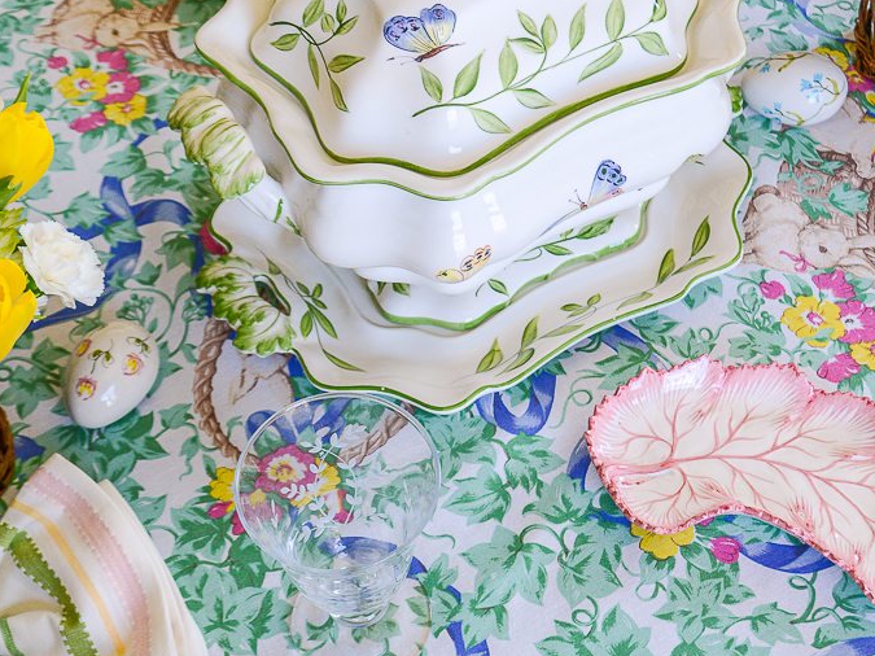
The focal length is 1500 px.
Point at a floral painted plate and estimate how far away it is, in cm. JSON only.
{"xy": [491, 342], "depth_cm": 93.4}
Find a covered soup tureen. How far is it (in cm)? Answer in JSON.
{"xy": [469, 69], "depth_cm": 83.8}
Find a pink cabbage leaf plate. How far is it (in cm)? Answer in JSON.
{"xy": [775, 467], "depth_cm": 89.0}
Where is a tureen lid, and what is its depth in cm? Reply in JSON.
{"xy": [476, 18], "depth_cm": 83.6}
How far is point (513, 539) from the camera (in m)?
0.873
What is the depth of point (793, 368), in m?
0.918
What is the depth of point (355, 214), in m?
0.851
